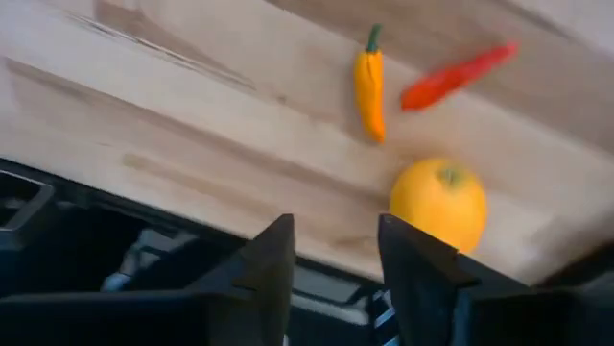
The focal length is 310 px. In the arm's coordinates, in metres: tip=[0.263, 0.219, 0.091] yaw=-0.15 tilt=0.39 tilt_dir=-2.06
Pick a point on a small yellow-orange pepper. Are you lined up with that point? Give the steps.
Small yellow-orange pepper: at (369, 86)
Where the gripper would land: (353, 99)
Gap right in the image ≈ 0.008 m
Gap up in the image ≈ 0.014 m
Image right, in the arm's axes = (cos(yaw), sin(yaw)) = (cos(-0.15), sin(-0.15)) = (0.989, -0.149)
Image up, in the arm's axes = (-sin(yaw), cos(yaw)) = (0.149, 0.989)
Move = gap right × image right + gap up × image up = 0.008 × (0.989, -0.149) + 0.014 × (0.149, 0.989) = (0.010, 0.013) m
Goal = tip + move = (0.263, 0.219) + (0.010, 0.013) = (0.273, 0.232) m
Distance to move = √(0.010² + 0.013²) = 0.016 m
Lined up (within 0.02 m)? 0.016 < 0.02, so yes
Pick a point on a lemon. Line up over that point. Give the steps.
Lemon: at (438, 204)
Where the gripper would land: (353, 99)
Gap right in the image ≈ 0.052 m
Gap up in the image ≈ -0.038 m
Image right, in the arm's axes = (cos(yaw), sin(yaw)) = (cos(-0.15), sin(-0.15)) = (0.989, -0.149)
Image up, in the arm's axes = (-sin(yaw), cos(yaw)) = (0.149, 0.989)
Move = gap right × image right + gap up × image up = 0.052 × (0.989, -0.149) + (-0.038) × (0.149, 0.989) = (0.046, -0.045) m
Goal = tip + move = (0.263, 0.219) + (0.046, -0.045) = (0.309, 0.174) m
Distance to move = √(0.046² + (-0.045)²) = 0.064 m
Lined up before the move (within 0.02 m)? 0.064 ≥ 0.02, so no
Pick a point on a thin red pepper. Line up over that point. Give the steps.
Thin red pepper: at (456, 74)
Where the gripper would land: (353, 99)
Gap right in the image ≈ 0.050 m
Gap up in the image ≈ 0.022 m
Image right, in the arm's axes = (cos(yaw), sin(yaw)) = (cos(-0.15), sin(-0.15)) = (0.989, -0.149)
Image up, in the arm's axes = (-sin(yaw), cos(yaw)) = (0.149, 0.989)
Move = gap right × image right + gap up × image up = 0.050 × (0.989, -0.149) + 0.022 × (0.149, 0.989) = (0.053, 0.014) m
Goal = tip + move = (0.263, 0.219) + (0.053, 0.014) = (0.316, 0.233) m
Distance to move = √(0.053² + 0.014²) = 0.055 m
Lined up before the move (within 0.02 m)? 0.055 ≥ 0.02, so no
